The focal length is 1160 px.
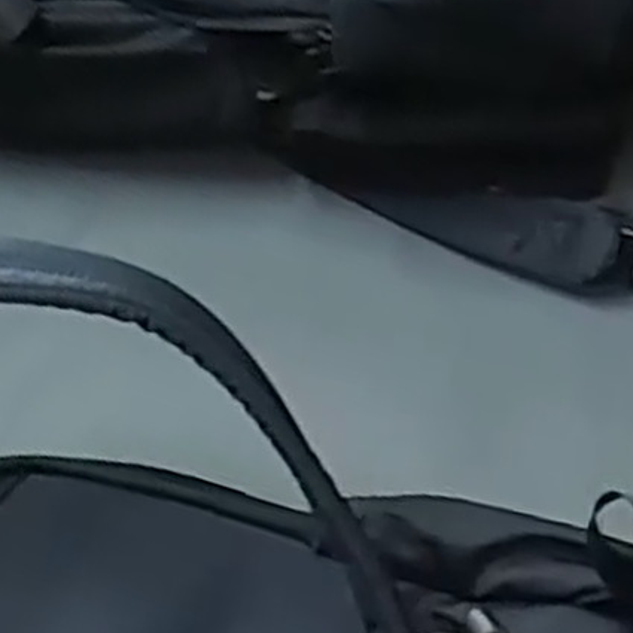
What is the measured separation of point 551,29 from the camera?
58.2 cm

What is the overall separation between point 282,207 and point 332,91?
0.08 m

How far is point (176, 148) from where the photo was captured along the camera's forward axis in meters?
0.69

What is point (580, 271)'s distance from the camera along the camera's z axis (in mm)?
614

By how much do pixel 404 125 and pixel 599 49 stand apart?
0.364 ft

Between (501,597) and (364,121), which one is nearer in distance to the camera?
(501,597)

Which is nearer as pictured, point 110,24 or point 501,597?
point 501,597

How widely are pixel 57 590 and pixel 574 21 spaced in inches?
14.49

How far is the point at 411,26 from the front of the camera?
23.03 inches

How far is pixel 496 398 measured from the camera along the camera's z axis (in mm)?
583

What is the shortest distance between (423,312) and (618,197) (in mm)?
164

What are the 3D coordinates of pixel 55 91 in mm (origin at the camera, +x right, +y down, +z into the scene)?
(-147, -127, 654)

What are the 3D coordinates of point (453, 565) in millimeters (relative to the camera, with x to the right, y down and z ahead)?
(49, 89, 419)

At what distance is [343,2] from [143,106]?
14.0 cm

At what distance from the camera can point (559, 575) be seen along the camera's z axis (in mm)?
407

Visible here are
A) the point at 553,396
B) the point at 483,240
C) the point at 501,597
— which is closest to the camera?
the point at 501,597

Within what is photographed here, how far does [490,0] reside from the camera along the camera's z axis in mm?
575

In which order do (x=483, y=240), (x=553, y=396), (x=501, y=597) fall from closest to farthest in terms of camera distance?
(x=501, y=597)
(x=553, y=396)
(x=483, y=240)

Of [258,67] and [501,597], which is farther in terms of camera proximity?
[258,67]

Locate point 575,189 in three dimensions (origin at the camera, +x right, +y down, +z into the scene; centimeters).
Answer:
(15.2, -7.4, 67.5)

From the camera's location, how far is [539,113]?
0.63 meters

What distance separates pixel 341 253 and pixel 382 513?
21.9 cm

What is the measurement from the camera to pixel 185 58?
634 millimetres
